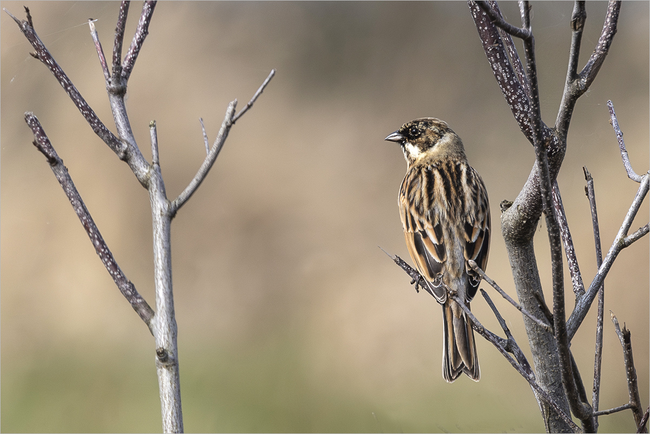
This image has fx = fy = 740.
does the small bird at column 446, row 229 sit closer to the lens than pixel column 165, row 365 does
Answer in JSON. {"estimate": false}
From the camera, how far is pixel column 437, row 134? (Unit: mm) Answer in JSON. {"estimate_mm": 461}
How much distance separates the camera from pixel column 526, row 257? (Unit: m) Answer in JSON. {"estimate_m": 0.284}
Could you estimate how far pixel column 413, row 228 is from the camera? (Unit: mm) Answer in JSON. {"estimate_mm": 409}
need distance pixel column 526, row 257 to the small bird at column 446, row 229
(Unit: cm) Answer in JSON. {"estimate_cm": 11.3}
